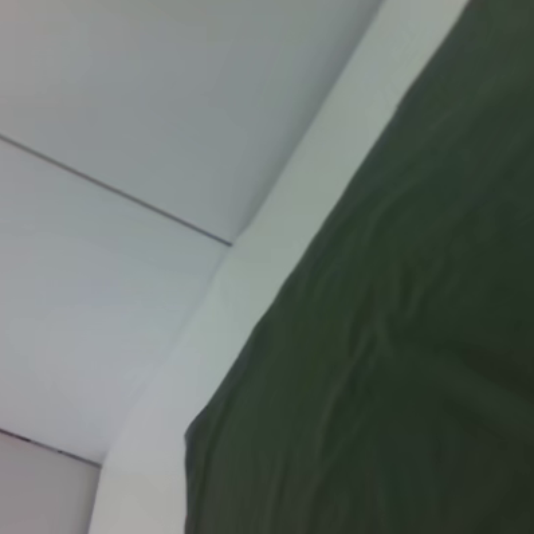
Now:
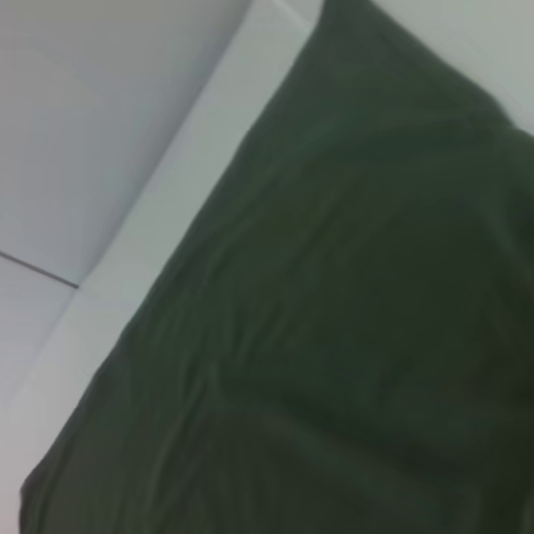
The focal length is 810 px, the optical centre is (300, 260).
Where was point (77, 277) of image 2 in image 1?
[230, 234]
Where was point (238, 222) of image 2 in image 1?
[401, 178]
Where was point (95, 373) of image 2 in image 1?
[255, 327]
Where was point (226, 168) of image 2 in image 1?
[386, 124]
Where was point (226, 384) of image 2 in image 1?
[394, 338]
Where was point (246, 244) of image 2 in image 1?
[411, 200]
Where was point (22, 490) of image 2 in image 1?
[186, 436]
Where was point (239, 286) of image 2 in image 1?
[405, 242]
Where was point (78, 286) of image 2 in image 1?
[231, 244]
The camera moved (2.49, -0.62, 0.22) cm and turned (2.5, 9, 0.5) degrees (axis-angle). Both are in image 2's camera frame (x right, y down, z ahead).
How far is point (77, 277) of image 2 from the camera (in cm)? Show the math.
Same point in image 1: (230, 234)
Lens distortion: small
With the camera's turn undone = (230, 234) rotated by (-2.5, -9, -0.5) degrees = (99, 270)
Shift in x = 99 − 77 = 22 px
Pixels from centre = 99 − 300 = -201 px
Depth = (focal length × move right − pixels from centre × move ahead) / shift = (810 × 2.49 − (-201) × 0.22) / 22 = (2016.9 − (-44.22)) / 22 = 2061.12 / 22 = 93.7 cm
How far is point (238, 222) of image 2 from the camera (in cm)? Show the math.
Same point in image 1: (401, 178)
Lens distortion: small
With the camera's turn undone = (401, 178) rotated by (-2.5, -9, -0.5) degrees = (273, 214)
Shift in x = 273 − 238 = 35 px
Pixels from centre = 273 − 300 = -27 px
Depth = (focal length × move right − pixels from centre × move ahead) / shift = (810 × 2.49 − (-27) × 0.22) / 35 = (2016.9 − (-5.94)) / 35 = 2022.84 / 35 = 57.8 cm
